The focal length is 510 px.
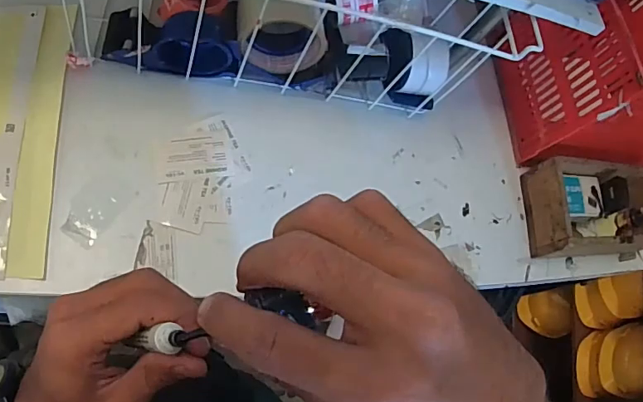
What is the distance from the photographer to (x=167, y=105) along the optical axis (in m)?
0.519

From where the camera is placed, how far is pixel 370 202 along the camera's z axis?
205 mm

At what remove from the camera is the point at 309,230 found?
0.177 metres

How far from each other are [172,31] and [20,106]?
179 mm

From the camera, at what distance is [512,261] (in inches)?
24.56

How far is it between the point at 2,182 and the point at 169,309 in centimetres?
31.7

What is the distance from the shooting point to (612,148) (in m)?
0.544

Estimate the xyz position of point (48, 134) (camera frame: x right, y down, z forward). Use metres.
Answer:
(-0.273, -0.069, 0.462)

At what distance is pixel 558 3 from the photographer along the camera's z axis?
455mm

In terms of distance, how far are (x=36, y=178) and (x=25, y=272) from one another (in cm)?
9.6

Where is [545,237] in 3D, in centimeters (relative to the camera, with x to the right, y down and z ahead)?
(29.1, 4.5, 61.3)

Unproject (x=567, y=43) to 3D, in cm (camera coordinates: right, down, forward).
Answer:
(31.1, -18.6, 55.5)

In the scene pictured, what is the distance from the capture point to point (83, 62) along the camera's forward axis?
0.472m

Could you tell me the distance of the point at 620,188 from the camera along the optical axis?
2.060ft

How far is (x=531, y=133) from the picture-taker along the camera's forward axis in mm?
647
